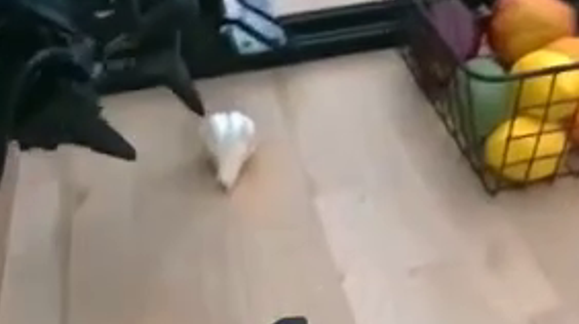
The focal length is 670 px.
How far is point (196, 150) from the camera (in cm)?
58.8
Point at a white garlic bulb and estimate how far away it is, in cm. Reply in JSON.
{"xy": [228, 130], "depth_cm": 54.3}
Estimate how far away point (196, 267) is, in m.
0.48
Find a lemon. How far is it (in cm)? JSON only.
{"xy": [524, 146], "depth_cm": 51.8}
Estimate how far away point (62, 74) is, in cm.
35.5
